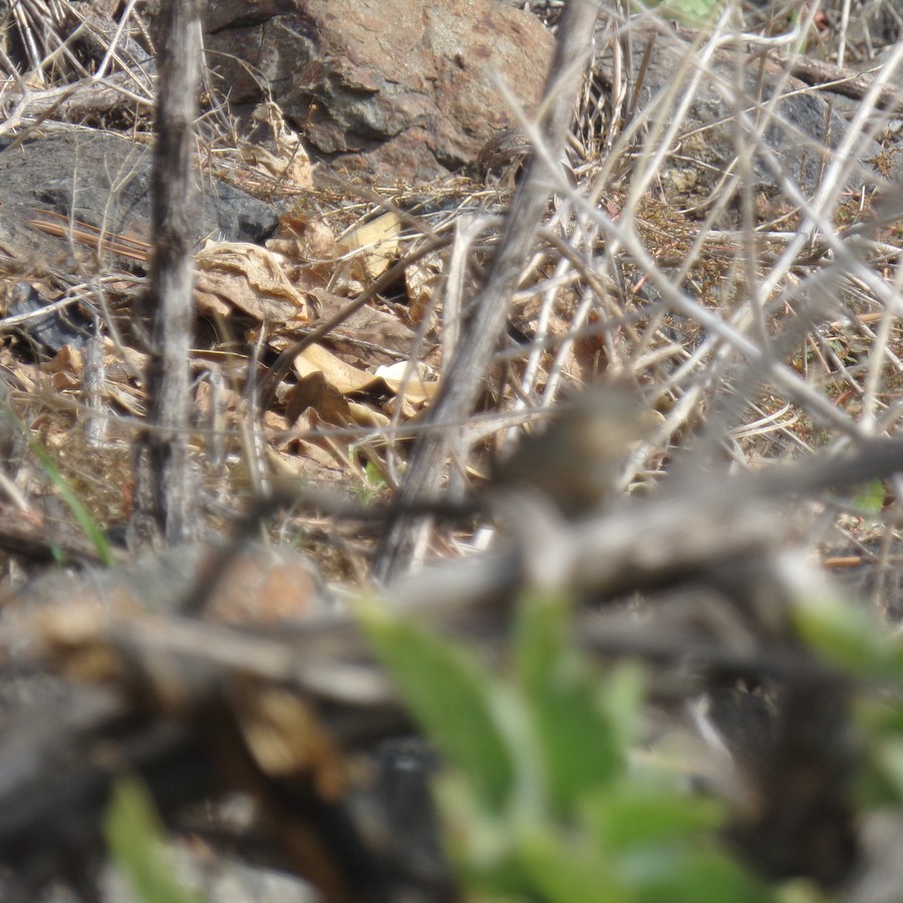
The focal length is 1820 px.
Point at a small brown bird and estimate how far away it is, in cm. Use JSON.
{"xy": [578, 450], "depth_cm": 76.1}
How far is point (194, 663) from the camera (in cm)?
68.3
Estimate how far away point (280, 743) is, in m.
0.686
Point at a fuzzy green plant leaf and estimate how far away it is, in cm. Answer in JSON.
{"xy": [564, 704], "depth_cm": 66.0}
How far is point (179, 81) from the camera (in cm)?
113.2
